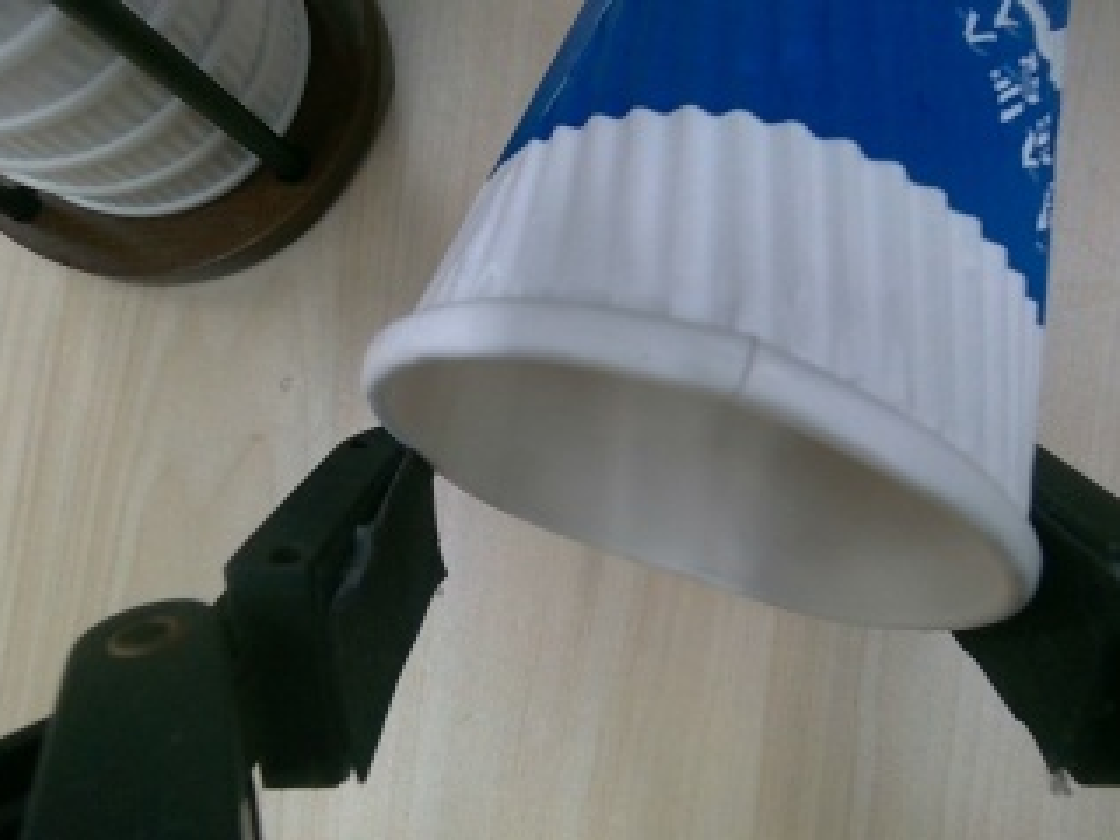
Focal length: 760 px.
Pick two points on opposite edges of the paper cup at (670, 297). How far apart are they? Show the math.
Physical span ≈ 5.1 cm
Opposite edges: (432, 286), (1041, 316)
Apparent span = √((1041 - 432)² + (316 - 286)²) = 610 px
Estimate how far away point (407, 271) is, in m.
0.187
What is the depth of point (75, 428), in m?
0.186
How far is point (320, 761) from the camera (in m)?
0.072
